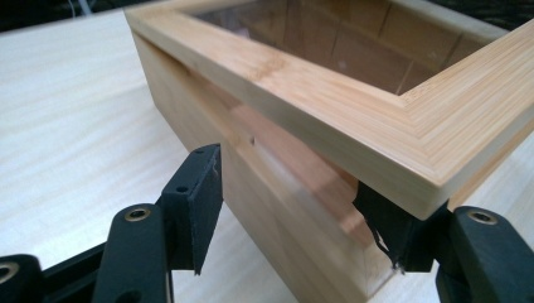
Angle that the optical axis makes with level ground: 49°
